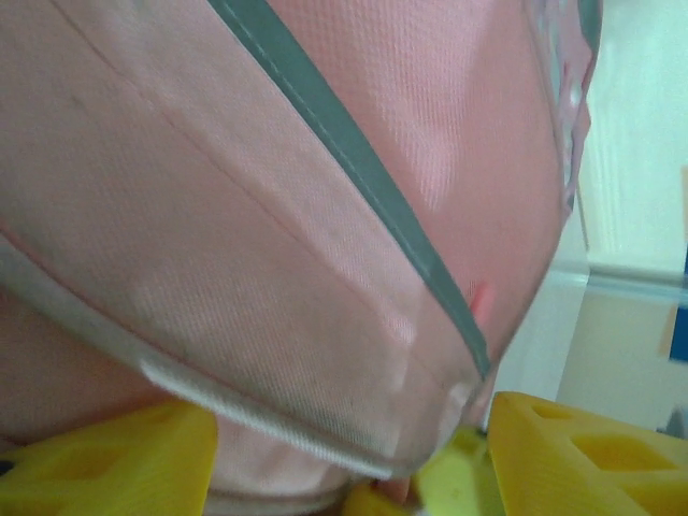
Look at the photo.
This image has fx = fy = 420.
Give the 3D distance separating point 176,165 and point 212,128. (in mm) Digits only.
10
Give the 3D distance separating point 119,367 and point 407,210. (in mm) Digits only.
73
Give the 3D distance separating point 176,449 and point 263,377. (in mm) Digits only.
19
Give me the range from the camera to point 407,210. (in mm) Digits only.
109
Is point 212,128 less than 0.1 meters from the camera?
Yes
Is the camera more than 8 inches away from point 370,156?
No
